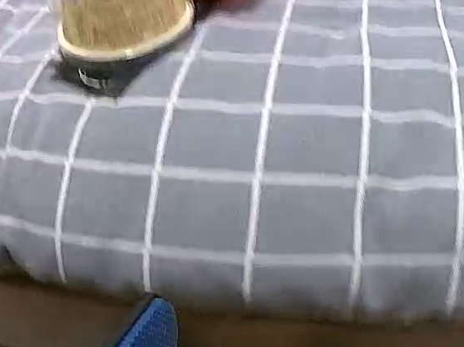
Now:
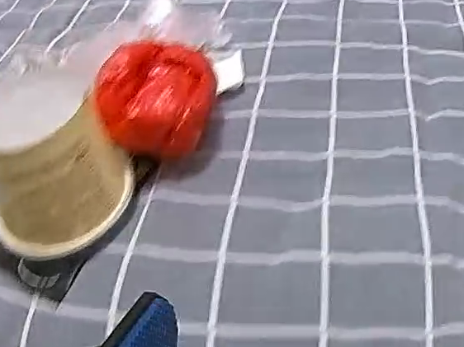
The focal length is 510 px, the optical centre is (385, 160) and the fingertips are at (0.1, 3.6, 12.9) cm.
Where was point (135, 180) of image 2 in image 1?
[194, 11]
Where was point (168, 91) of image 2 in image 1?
out of view
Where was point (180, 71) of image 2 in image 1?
out of view
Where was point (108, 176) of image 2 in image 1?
out of view
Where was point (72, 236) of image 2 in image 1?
[139, 41]
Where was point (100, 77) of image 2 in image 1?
out of view
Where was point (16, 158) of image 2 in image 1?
out of view
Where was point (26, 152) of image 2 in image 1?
out of view
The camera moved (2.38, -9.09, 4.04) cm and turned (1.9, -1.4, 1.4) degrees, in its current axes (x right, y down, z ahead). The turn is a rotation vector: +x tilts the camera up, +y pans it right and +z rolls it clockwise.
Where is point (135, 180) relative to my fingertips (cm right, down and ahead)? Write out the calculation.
Match in image 1: (194, 11)
Lens distortion: too large to triangulate
Depth ≈ 25.9 cm
Right of the camera ≈ -13.9 cm
Down from the camera ≈ 1.1 cm
Offset = (right, down, depth) - fingertips = (-13.9, 1.1, 25.9) - (0.1, 3.6, 12.9) = (-14.0, -2.5, 13.0) cm
Between the fingers? no
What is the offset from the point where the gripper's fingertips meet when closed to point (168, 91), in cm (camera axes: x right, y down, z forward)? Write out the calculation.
Match in image 1: out of view, so can't triangulate
Depth ≈ 25.1 cm
Right of the camera ≈ -11.5 cm
Down from the camera ≈ -3.7 cm
Offset = (right, down, depth) - fingertips = (-11.5, -3.7, 25.1) - (0.1, 3.6, 12.9) = (-11.6, -7.3, 12.2) cm
Between the fingers? no
